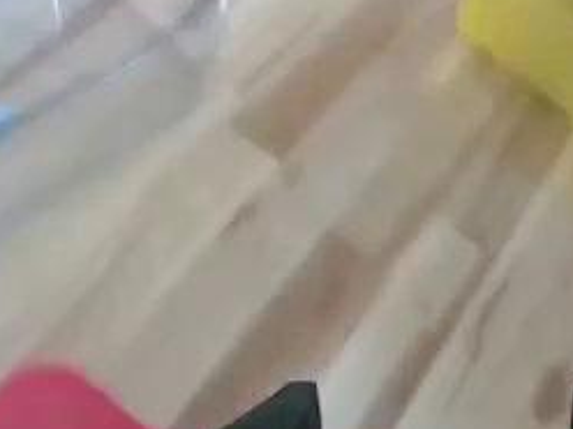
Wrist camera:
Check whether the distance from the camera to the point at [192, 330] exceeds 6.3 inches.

Yep.

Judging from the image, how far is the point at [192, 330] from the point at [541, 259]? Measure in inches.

Approximately 8 inches.

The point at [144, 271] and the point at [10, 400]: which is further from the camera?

The point at [144, 271].

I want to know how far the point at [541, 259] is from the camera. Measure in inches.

Approximately 17 inches.

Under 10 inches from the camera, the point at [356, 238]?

Nope.

